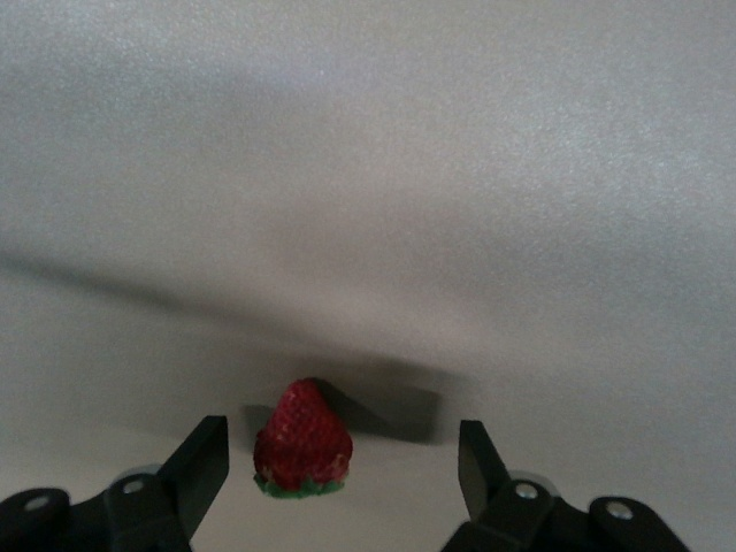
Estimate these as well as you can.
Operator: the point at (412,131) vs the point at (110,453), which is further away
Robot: the point at (110,453)
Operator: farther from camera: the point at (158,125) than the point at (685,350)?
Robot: no
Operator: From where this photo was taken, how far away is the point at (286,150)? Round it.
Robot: 13 centimetres
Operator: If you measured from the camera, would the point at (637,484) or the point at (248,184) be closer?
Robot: the point at (248,184)
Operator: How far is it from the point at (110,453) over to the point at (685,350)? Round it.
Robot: 20 centimetres
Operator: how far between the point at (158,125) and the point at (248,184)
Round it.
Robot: 3 centimetres
